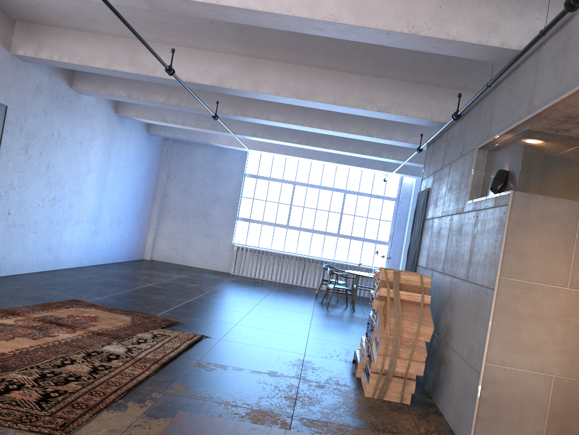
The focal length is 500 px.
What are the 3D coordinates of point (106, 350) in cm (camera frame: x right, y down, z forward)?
(-207, 123, 506)

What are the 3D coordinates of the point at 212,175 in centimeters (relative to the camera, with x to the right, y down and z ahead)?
(-291, -158, 1489)

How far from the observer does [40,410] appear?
137 inches

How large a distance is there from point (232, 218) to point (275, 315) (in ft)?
21.2

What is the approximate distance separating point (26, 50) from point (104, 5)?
2047 mm

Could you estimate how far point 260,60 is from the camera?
7.44 meters

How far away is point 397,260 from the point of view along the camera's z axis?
1466 cm

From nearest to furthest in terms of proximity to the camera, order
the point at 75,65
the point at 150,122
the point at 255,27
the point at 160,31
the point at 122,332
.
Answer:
the point at 122,332, the point at 255,27, the point at 160,31, the point at 75,65, the point at 150,122

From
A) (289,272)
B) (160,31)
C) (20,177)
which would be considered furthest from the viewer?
(289,272)

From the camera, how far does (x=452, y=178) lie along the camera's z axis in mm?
6206

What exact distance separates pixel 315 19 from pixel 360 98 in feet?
9.48

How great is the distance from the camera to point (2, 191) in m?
7.93

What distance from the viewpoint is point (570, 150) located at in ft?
13.8

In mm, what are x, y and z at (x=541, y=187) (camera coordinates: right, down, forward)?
(1942, -342, 4218)

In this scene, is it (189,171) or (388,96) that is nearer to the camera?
(388,96)

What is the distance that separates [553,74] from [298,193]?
11512mm

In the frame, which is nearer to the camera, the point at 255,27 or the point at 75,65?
the point at 255,27

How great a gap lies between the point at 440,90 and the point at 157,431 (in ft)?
19.5

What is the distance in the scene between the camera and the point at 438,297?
588cm

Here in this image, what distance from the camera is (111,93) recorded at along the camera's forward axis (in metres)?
9.37

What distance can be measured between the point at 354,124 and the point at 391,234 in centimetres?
615

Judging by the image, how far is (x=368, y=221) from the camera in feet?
48.6

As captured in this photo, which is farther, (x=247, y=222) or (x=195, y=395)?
(x=247, y=222)
